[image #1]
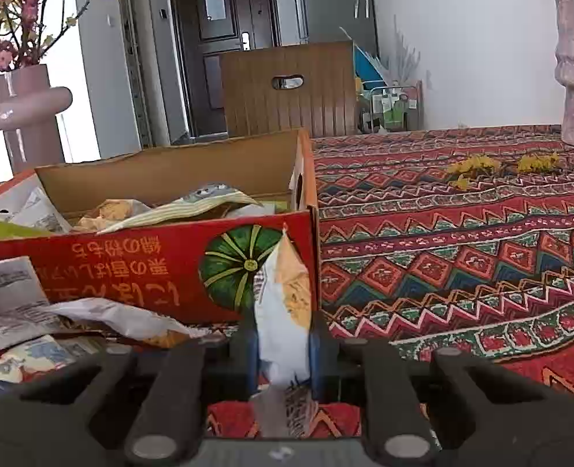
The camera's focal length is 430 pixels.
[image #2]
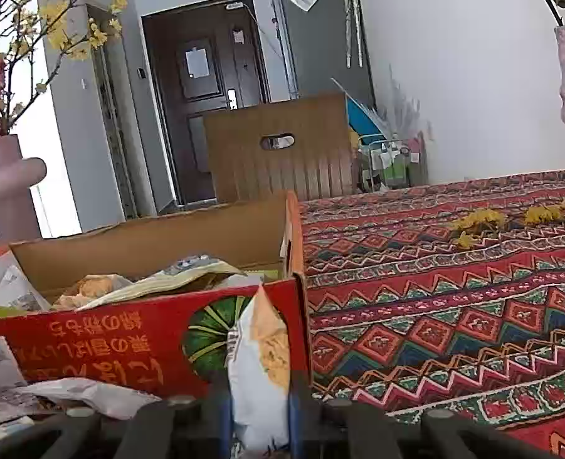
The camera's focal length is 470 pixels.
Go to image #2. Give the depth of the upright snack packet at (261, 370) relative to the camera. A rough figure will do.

about 11 centimetres

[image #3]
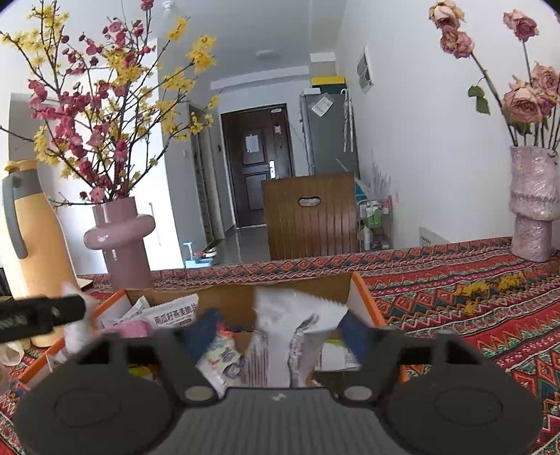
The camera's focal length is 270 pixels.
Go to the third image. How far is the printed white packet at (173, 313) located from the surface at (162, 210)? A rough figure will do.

about 266 centimetres

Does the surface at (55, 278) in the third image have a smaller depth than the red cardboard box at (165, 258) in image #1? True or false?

false

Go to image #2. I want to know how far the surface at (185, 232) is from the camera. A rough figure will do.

about 45 centimetres

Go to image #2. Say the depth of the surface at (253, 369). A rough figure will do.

about 11 centimetres

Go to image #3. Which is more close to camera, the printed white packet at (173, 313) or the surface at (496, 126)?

the printed white packet at (173, 313)

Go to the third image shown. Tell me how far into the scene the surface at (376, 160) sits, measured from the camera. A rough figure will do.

about 214 centimetres

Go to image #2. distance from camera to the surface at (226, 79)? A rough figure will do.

about 466 centimetres

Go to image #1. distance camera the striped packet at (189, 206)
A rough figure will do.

about 24 centimetres

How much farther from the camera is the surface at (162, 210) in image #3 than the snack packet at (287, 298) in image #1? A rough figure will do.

253 centimetres

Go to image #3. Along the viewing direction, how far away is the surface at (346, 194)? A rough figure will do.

about 108 centimetres

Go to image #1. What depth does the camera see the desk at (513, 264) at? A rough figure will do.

about 28 centimetres

